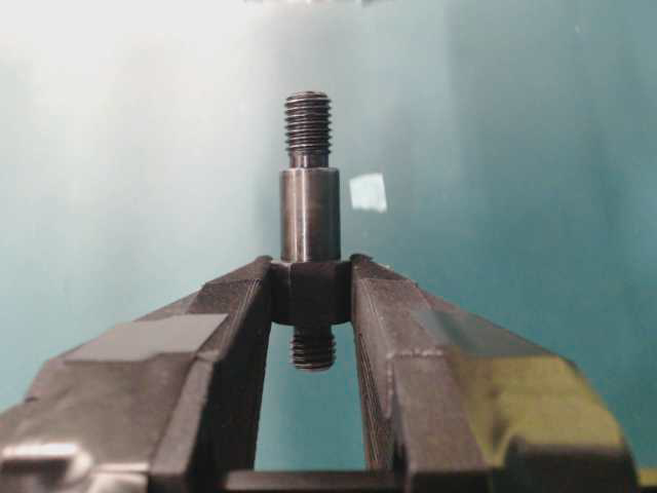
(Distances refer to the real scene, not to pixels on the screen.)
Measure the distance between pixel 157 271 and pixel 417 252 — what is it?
84 mm

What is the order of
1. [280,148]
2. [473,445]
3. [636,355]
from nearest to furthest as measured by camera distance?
[473,445] < [636,355] < [280,148]

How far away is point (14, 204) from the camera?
8.91 inches

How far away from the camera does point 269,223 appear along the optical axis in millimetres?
220

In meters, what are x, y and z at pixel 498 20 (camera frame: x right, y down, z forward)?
(0.063, -0.086, 0.242)

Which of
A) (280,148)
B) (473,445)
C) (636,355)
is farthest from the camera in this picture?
(280,148)

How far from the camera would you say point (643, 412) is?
194 mm

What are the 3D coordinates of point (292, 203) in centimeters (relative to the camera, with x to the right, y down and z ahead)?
(-0.7, -1.2, 15.5)

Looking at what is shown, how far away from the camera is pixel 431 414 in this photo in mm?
70

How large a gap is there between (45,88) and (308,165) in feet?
0.444

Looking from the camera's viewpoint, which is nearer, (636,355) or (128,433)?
(128,433)

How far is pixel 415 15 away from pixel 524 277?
0.343 ft

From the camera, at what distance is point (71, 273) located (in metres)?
0.217

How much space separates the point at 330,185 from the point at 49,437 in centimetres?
10.0

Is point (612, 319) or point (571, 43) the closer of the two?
point (612, 319)

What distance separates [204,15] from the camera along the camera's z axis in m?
0.248

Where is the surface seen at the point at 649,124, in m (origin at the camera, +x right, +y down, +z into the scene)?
(0.110, -0.044, 0.226)

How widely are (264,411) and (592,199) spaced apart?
0.411 feet

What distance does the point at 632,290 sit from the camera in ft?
0.679

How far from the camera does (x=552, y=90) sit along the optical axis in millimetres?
232

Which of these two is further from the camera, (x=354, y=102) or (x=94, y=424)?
(x=354, y=102)

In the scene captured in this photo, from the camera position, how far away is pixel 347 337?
0.675 feet

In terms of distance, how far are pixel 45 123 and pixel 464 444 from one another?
21.5 cm
